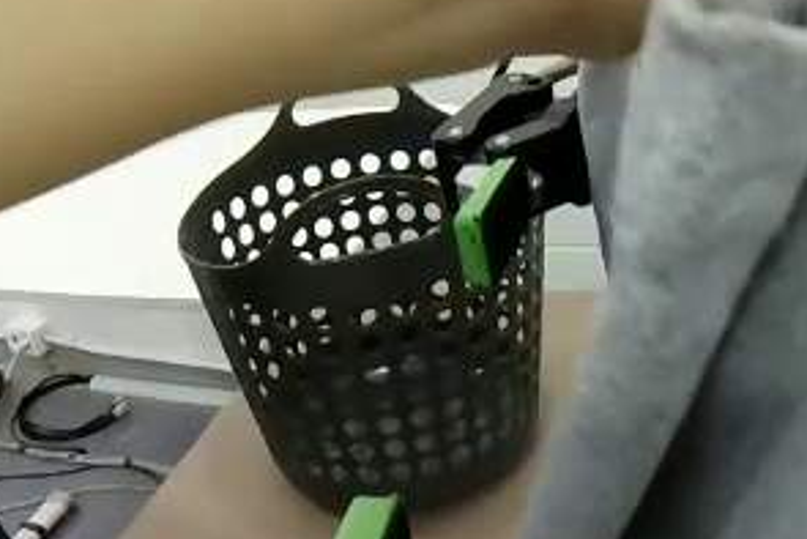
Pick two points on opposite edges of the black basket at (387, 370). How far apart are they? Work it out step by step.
Physical size ≈ 28.1 cm
Edge pixels: (312, 127), (472, 490)
Size in pixels = √((472 - 312)² + (490 - 127)²) = 397 px
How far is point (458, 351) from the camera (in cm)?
57.7
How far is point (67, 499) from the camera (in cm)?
184.1
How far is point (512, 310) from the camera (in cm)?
59.3
